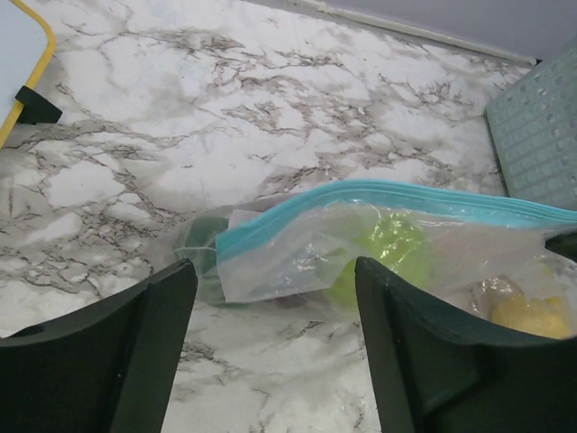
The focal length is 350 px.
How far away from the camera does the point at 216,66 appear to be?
397mm

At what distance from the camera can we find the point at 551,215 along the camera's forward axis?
21.8cm

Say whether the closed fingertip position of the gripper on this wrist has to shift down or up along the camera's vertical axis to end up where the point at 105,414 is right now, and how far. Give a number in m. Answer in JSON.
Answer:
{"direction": "down", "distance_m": 0.024}

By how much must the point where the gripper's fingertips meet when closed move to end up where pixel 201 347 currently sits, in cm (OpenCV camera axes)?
(-7.1, 9.0, 15.4)

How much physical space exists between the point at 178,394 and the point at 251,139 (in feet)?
0.843

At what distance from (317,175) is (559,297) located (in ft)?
1.153

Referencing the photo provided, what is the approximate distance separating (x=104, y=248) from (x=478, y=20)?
69.4 centimetres

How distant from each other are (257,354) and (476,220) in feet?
0.714

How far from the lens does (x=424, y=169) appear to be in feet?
1.607

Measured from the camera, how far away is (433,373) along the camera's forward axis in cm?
7.1

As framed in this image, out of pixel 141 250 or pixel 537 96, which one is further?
pixel 537 96

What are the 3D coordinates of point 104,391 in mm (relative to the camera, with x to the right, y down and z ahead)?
(-41, 37, 75)

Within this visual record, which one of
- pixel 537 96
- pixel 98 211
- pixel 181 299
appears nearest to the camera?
pixel 181 299

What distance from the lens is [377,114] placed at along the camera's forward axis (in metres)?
0.483

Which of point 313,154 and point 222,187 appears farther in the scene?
point 313,154

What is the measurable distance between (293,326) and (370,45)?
420mm

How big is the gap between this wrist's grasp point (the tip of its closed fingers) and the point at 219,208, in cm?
20.5

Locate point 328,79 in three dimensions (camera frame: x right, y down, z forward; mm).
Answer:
(49, -186, 465)

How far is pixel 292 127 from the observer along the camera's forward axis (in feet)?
1.363

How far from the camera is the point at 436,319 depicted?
0.081 meters

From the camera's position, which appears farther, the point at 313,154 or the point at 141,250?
the point at 313,154

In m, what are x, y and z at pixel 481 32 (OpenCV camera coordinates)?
(0.351, -0.349, 0.645)

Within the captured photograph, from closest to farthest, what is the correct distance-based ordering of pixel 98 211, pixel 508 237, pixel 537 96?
pixel 508 237
pixel 98 211
pixel 537 96

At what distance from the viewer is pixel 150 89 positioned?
355mm

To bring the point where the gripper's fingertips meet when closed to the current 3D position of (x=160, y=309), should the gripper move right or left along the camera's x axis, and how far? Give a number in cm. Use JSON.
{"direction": "left", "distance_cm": 3.3}

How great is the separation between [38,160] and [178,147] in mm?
117

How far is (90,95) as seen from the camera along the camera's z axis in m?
0.328
